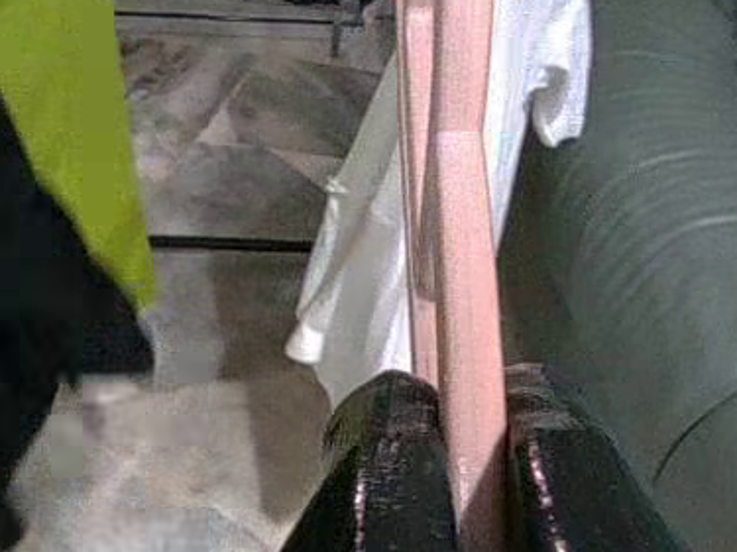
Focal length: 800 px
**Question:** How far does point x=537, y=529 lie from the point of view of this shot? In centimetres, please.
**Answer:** 6.1 centimetres

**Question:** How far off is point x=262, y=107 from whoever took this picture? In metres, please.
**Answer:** 1.400 metres

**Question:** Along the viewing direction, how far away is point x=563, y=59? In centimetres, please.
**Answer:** 63.7 centimetres

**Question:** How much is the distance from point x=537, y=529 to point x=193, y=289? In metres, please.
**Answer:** 1.043 metres

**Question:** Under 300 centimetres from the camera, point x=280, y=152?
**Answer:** yes

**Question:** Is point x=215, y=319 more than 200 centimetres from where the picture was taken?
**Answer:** no

